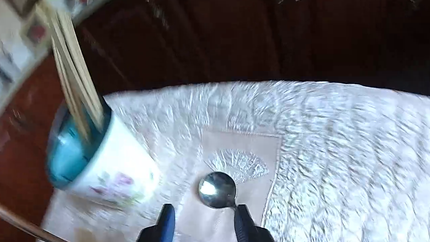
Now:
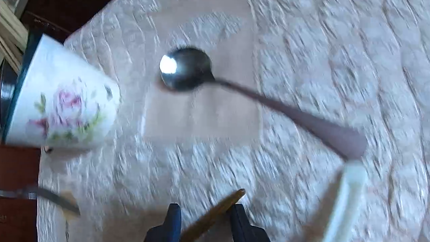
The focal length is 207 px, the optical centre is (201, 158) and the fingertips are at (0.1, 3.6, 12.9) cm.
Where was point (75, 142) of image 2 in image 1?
[117, 207]
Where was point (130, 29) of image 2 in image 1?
[181, 129]
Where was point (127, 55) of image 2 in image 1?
[173, 149]
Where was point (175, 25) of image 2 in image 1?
[218, 147]
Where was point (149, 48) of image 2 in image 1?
[193, 152]
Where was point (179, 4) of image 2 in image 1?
[226, 132]
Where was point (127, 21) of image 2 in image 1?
[181, 121]
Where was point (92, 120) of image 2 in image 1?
[134, 195]
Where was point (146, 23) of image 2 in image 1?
[196, 131]
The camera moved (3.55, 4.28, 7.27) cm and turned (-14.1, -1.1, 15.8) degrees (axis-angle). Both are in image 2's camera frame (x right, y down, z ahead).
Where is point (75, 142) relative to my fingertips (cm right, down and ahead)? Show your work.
In image 1: (117, 207)
Lens distortion: too large to triangulate
Depth by eye ≈ 17.5 cm
Right of the camera ≈ -12.3 cm
Down from the camera ≈ -1.7 cm
From the fingertips = (right, down, depth) − fingertips = (-12.3, -1.7, 17.5) − (0.1, 3.6, 12.9) = (-12.4, -5.3, 4.6) cm
Between the fingers? no
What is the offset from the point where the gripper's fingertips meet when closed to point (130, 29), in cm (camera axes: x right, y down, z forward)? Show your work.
In image 1: (181, 129)
Lens distortion: too large to triangulate
Depth by eye ≈ 17.7 cm
Right of the camera ≈ -7.4 cm
Down from the camera ≈ -13.6 cm
From the fingertips = (right, down, depth) − fingertips = (-7.4, -13.6, 17.7) − (0.1, 3.6, 12.9) = (-7.5, -17.2, 4.8) cm
Between the fingers? no
